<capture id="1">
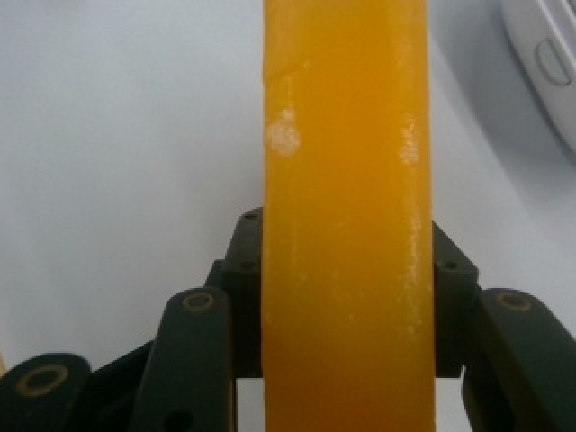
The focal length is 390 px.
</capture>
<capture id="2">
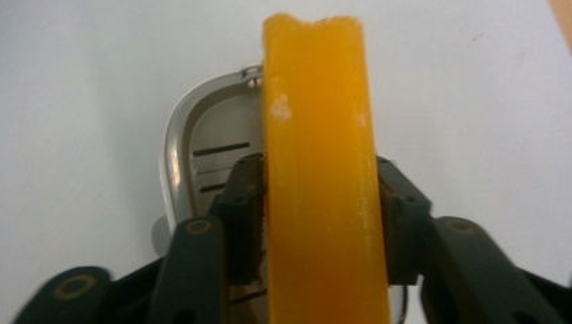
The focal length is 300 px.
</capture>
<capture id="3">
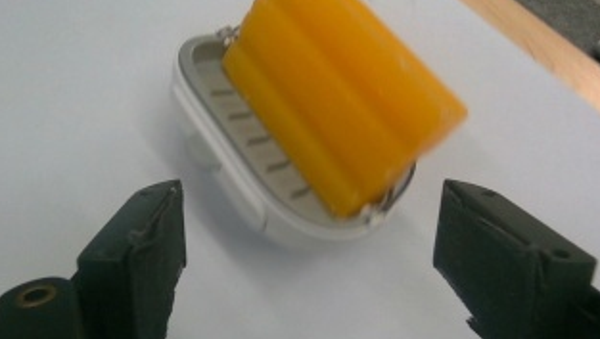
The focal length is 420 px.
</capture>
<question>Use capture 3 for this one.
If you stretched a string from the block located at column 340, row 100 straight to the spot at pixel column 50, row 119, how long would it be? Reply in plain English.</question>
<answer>My estimate is 17.3 centimetres.</answer>
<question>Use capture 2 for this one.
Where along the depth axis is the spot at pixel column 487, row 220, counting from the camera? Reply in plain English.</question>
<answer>Estimated at 17.3 centimetres.</answer>
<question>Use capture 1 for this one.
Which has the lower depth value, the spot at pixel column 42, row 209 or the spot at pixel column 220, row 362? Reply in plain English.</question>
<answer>The spot at pixel column 220, row 362 is the nearer one.</answer>
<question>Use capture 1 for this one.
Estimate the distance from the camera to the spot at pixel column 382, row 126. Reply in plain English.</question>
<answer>6.9 centimetres, roughly.</answer>
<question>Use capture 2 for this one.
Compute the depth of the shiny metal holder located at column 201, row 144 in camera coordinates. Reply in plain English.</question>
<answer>12.6 centimetres or so.</answer>
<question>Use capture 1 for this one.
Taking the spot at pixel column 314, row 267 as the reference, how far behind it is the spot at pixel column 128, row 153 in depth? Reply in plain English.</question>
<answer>About 11.7 centimetres.</answer>
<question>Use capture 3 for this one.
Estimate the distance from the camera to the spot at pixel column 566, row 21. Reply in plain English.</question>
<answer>Somewhere near 123.8 centimetres.</answer>
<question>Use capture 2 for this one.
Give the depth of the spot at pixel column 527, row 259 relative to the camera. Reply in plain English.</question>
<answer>The depth is 17.2 centimetres.</answer>
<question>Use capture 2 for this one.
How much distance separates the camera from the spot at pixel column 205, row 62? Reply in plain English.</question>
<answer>The spot at pixel column 205, row 62 sits about 17.7 centimetres away.</answer>
